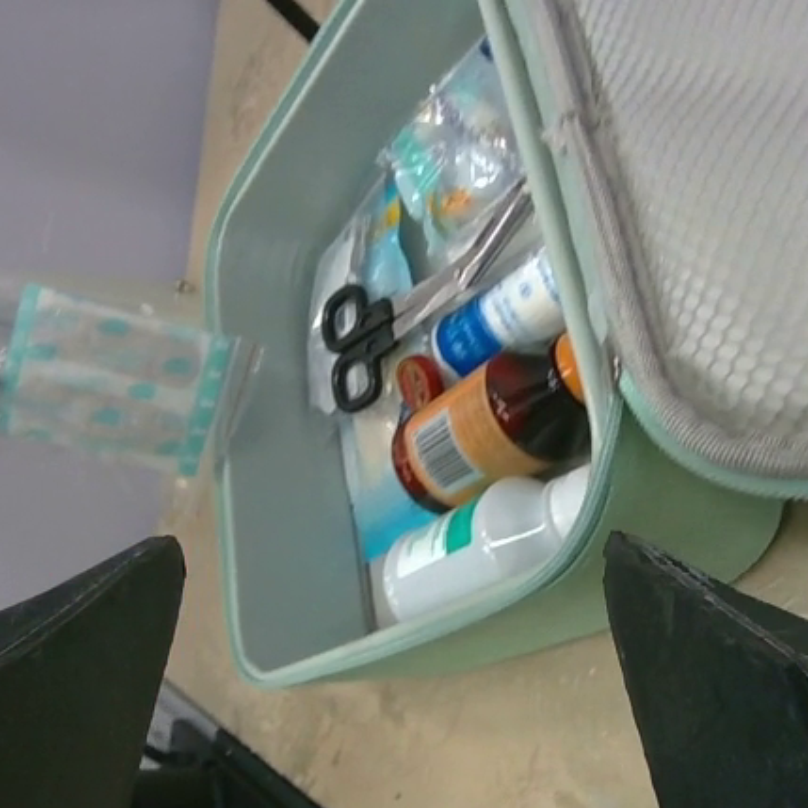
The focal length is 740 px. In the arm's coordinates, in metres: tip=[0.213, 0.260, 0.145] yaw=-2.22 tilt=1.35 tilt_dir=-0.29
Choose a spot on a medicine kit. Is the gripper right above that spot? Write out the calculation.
Medicine kit: at (754, 193)
Spot straight below the gripper: (561, 569)
Error right in the picture ≈ 0.060 m
Error up in the picture ≈ 0.066 m
Picture right, in the arm's axes = (cos(yaw), sin(yaw)) = (cos(-2.22), sin(-2.22)) = (-0.605, -0.797)
Picture up, in the arm's axes = (-sin(yaw), cos(yaw)) = (0.797, -0.605)
Move = error right * picture right + error up * picture up = 0.060 * (-0.605, -0.797) + 0.066 * (0.797, -0.605) = (0.016, -0.088) m
New position = tip + move = (0.213, 0.260) + (0.016, -0.088) = (0.229, 0.172) m
Distance to move = sqrt(0.016^2 + (-0.088)^2) = 0.089 m
Lined up (within 0.02 m)? 0.089 >= 0.02, so no
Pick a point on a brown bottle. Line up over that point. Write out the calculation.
Brown bottle: at (513, 419)
Spot straight below the gripper: (561, 569)
Error right in the picture ≈ -0.048 m
Error up in the picture ≈ 0.057 m
Picture right, in the arm's axes = (cos(yaw), sin(yaw)) = (cos(-2.22), sin(-2.22)) = (-0.605, -0.797)
Picture up, in the arm's axes = (-sin(yaw), cos(yaw)) = (0.797, -0.605)
Move = error right * picture right + error up * picture up = -0.048 * (-0.605, -0.797) + 0.057 * (0.797, -0.605) = (0.074, 0.004) m
New position = tip + move = (0.213, 0.260) + (0.074, 0.004) = (0.287, 0.264) m
Distance to move = sqrt(0.074^2 + 0.004^2) = 0.074 m
Already lined up (within 0.02 m)? 0.074 >= 0.02, so no
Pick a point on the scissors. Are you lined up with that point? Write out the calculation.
Scissors: at (366, 328)
Spot straight below the gripper: (561, 569)
Error right in the picture ≈ -0.141 m
Error up in the picture ≈ 0.126 m
Picture right, in the arm's axes = (cos(yaw), sin(yaw)) = (cos(-2.22), sin(-2.22)) = (-0.605, -0.797)
Picture up, in the arm's axes = (-sin(yaw), cos(yaw)) = (0.797, -0.605)
Move = error right * picture right + error up * picture up = -0.141 * (-0.605, -0.797) + 0.126 * (0.797, -0.605) = (0.186, 0.036) m
New position = tip + move = (0.213, 0.260) + (0.186, 0.036) = (0.399, 0.296) m
Distance to move = sqrt(0.186^2 + 0.036^2) = 0.189 m
Lined up (within 0.02 m)? 0.189 >= 0.02, so no
